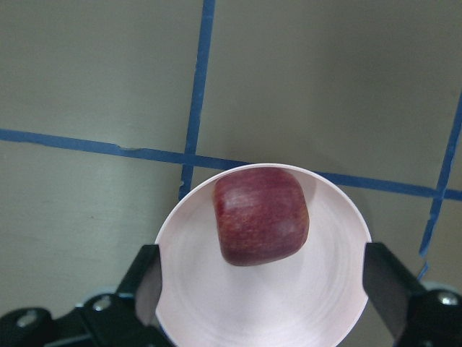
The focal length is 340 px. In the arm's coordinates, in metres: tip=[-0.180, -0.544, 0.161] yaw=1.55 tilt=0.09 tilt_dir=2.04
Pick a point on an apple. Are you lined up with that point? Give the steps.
Apple: at (262, 216)
Going straight down, the gripper lands at: (248, 212)
Offset right in the picture ≈ 0.010 m
Offset up in the picture ≈ -0.003 m
Picture right, in the arm's axes = (cos(yaw), sin(yaw)) = (cos(1.55), sin(1.55)) = (0.021, 1.000)
Picture up, in the arm's axes = (-sin(yaw), cos(yaw)) = (-1.000, 0.021)
Move = offset right × picture right + offset up × picture up = 0.010 × (0.021, 1.000) + (-0.003) × (-1.000, 0.021) = (0.003, 0.010) m
Target = tip + move = (-0.180, -0.544) + (0.003, 0.010) = (-0.177, -0.534) m
Length of the move = √(0.003² + 0.010²) = 0.010 m
Lined up (within 0.02 m)? 0.010 < 0.02, so yes
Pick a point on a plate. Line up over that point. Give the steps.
Plate: at (304, 299)
Going straight down, the gripper lands at: (248, 212)
Offset right in the picture ≈ 0.060 m
Offset up in the picture ≈ -0.111 m
Picture right, in the arm's axes = (cos(yaw), sin(yaw)) = (cos(1.55), sin(1.55)) = (0.021, 1.000)
Picture up, in the arm's axes = (-sin(yaw), cos(yaw)) = (-1.000, 0.021)
Move = offset right × picture right + offset up × picture up = 0.060 × (0.021, 1.000) + (-0.111) × (-1.000, 0.021) = (0.112, 0.058) m
Target = tip + move = (-0.180, -0.544) + (0.112, 0.058) = (-0.068, -0.486) m
Length of the move = √(0.112² + 0.058²) = 0.126 m
Lined up to begin with (within 0.02 m)? 0.126 ≥ 0.02, so no
